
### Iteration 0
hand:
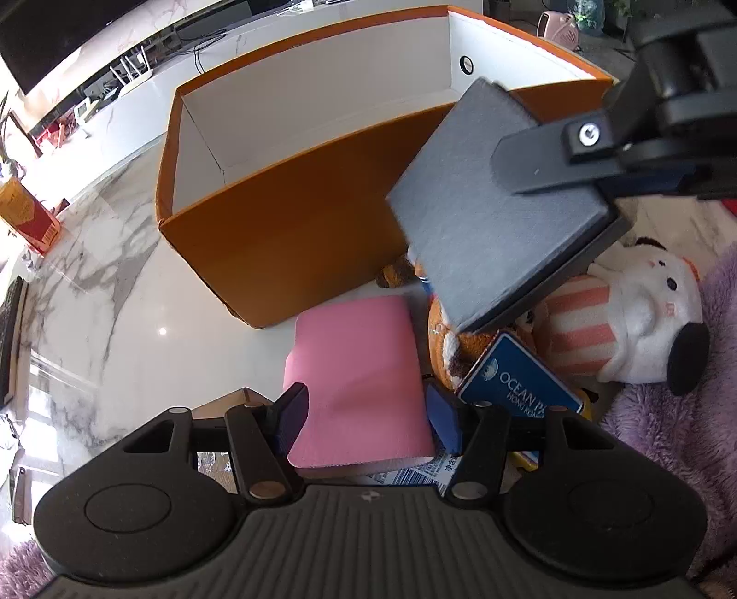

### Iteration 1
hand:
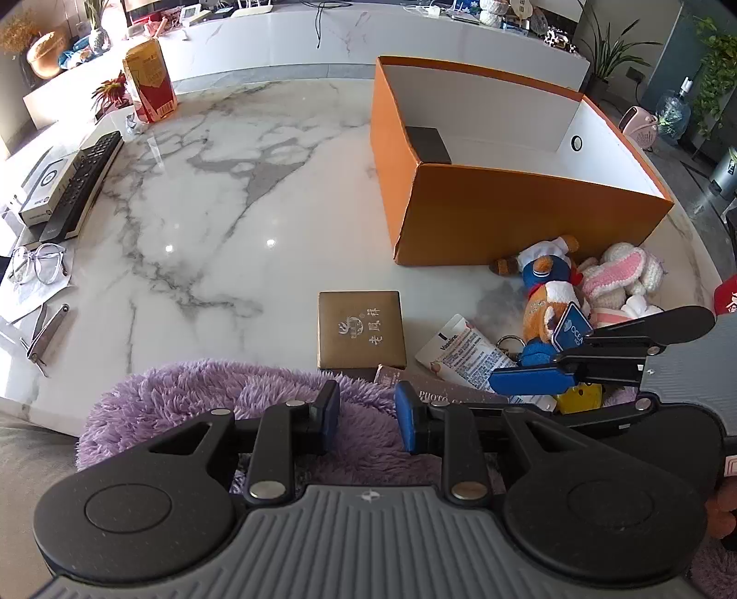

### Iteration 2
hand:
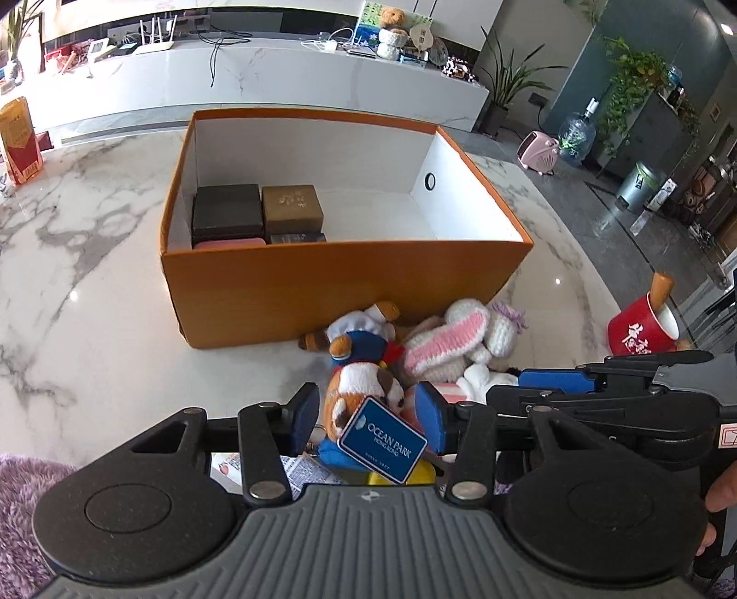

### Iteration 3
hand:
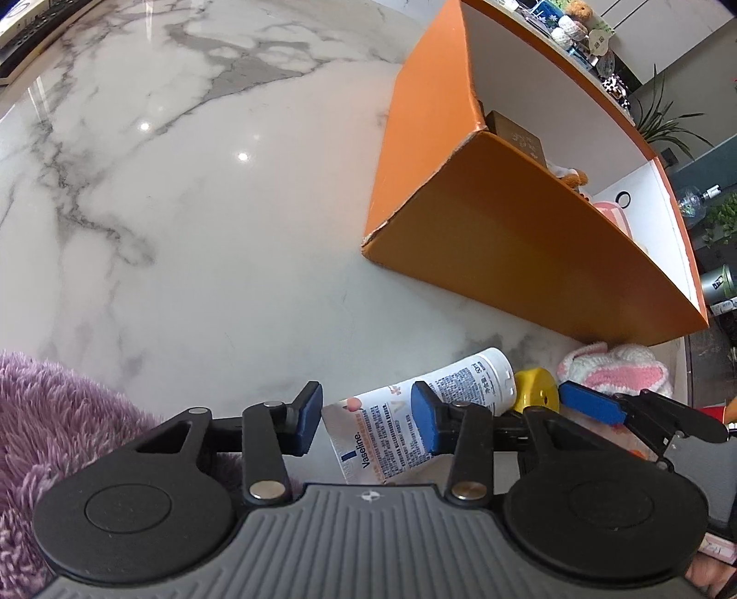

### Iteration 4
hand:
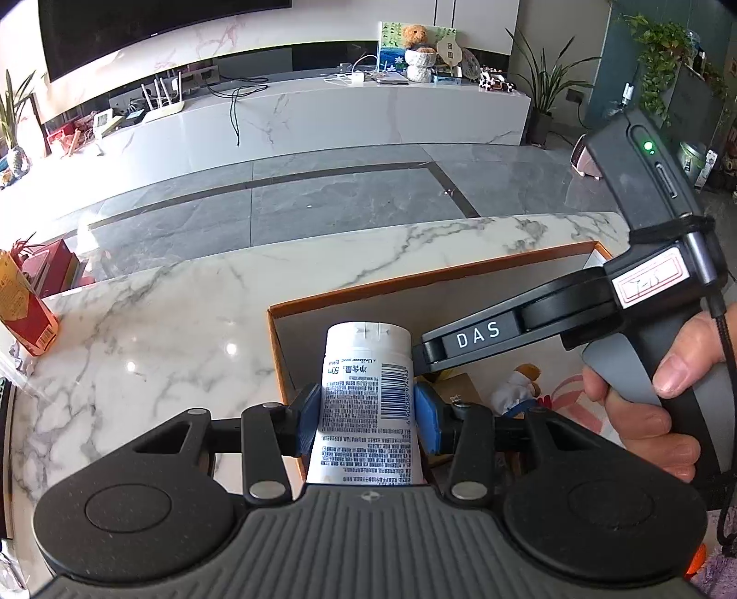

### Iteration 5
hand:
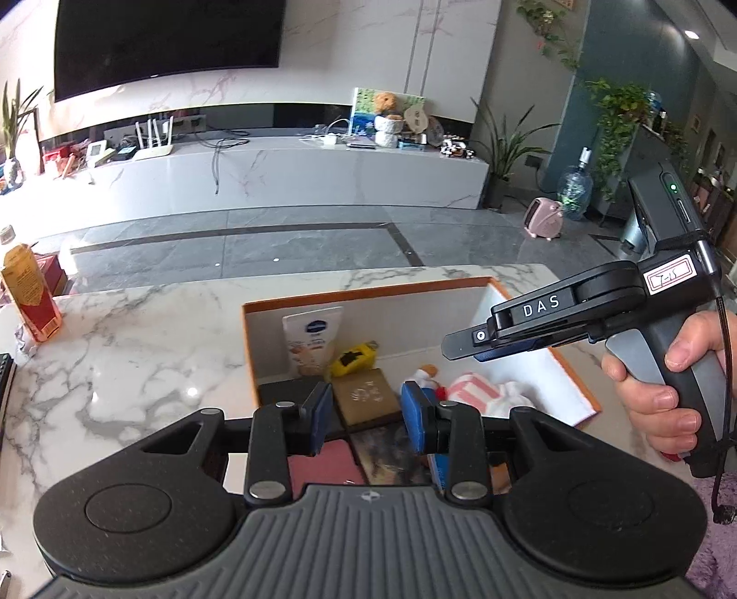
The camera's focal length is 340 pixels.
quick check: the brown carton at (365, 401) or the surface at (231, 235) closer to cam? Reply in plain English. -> Looking at the brown carton at (365, 401) and the surface at (231, 235), the camera sits closer to the brown carton at (365, 401).
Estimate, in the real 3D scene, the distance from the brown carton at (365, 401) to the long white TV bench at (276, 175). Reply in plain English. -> The distance from the brown carton at (365, 401) to the long white TV bench at (276, 175) is 147.5 cm.
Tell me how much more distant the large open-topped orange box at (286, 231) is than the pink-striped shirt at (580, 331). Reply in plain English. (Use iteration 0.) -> How much farther the large open-topped orange box at (286, 231) is than the pink-striped shirt at (580, 331) from the camera: 3.2 cm.
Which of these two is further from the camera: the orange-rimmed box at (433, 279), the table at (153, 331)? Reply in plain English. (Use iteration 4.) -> Between the table at (153, 331) and the orange-rimmed box at (433, 279), the one that lies farther from the camera is the table.
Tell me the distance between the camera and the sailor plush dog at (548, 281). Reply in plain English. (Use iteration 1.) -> The sailor plush dog at (548, 281) is at a depth of 26.0 cm.
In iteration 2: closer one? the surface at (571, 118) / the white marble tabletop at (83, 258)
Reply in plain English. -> In the comparison between the surface at (571, 118) and the white marble tabletop at (83, 258), the closer to the camera is the white marble tabletop at (83, 258).
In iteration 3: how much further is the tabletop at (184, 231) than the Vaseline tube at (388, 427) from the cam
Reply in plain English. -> Behind the Vaseline tube at (388, 427), at a greater camera distance, sits the tabletop at (184, 231), by 2.3 cm.
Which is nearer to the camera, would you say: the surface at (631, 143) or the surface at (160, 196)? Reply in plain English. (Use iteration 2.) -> Looking at the surface at (631, 143) and the surface at (160, 196), the camera sits closer to the surface at (160, 196).
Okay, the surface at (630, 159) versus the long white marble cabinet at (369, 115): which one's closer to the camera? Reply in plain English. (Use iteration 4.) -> Of the long white marble cabinet at (369, 115) and the surface at (630, 159), the one nearer the lens is the surface at (630, 159).
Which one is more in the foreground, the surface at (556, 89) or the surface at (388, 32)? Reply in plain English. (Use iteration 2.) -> Of the surface at (388, 32) and the surface at (556, 89), the one nearer the lens is the surface at (388, 32).
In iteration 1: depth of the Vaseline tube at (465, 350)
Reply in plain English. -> The distance between the camera and the Vaseline tube at (465, 350) comes out to 26.7 cm.
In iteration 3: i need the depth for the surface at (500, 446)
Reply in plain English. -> The distance from the camera to the surface at (500, 446) is 9.2 cm.
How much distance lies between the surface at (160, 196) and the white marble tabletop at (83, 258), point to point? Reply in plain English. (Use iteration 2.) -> The straight-line distance between the surface at (160, 196) and the white marble tabletop at (83, 258) is 12.9 cm.
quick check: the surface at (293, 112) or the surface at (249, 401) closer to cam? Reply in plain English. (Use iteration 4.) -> Of the surface at (293, 112) and the surface at (249, 401), the lower depth value goes to the surface at (249, 401).
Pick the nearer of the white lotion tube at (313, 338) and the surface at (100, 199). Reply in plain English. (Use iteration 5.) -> Out of the white lotion tube at (313, 338) and the surface at (100, 199), closest to the camera is the white lotion tube at (313, 338).
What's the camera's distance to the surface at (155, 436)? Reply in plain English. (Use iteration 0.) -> From where the picture was taken, the surface at (155, 436) is about 7.7 cm away.
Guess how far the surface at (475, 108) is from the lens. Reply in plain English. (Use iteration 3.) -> The distance between the camera and the surface at (475, 108) comes out to 11.1 cm.
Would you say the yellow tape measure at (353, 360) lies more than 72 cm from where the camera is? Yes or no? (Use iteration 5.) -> No
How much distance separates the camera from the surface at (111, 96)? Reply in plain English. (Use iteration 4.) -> From the lens, the surface at (111, 96) is about 110.1 cm away.
